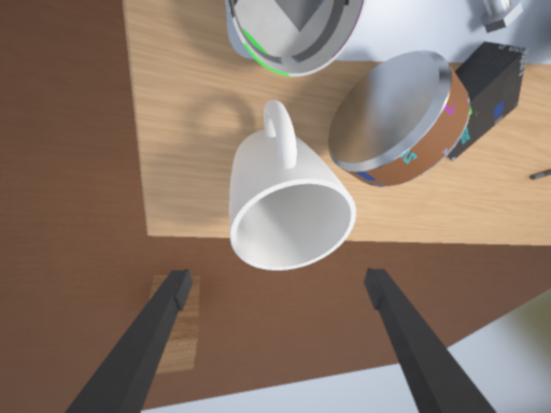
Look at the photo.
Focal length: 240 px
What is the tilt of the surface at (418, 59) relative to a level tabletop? 90 deg.
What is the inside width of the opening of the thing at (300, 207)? 3 inches.
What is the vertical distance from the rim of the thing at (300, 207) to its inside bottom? 3 inches.
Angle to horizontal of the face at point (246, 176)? 87 deg.
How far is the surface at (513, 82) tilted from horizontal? 20 deg.
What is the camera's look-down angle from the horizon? 47 deg.
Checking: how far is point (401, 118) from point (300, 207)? 4 inches.
